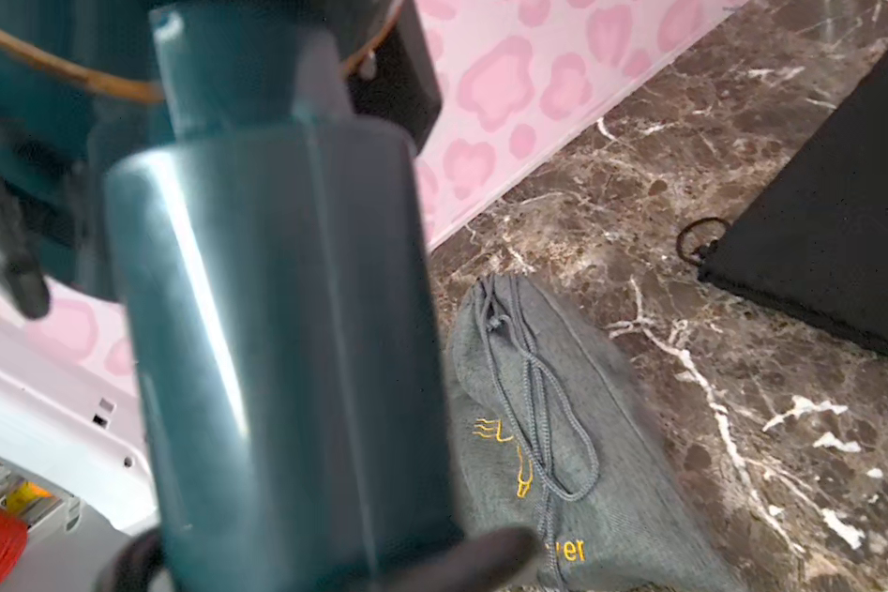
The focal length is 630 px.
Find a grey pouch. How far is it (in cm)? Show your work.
Pixel: (564, 468)
Edges: (468, 294), (621, 591)
Size in pixels = √((621 - 468)² + (591 - 294)²) = 334 px
True size ≈ 19.4 cm
Distance = focal length · true size / size in pixels = 630 · 19.4 / 334 = 36.6 cm
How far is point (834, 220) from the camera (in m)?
0.420
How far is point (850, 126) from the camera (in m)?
0.454
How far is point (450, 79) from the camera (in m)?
0.653
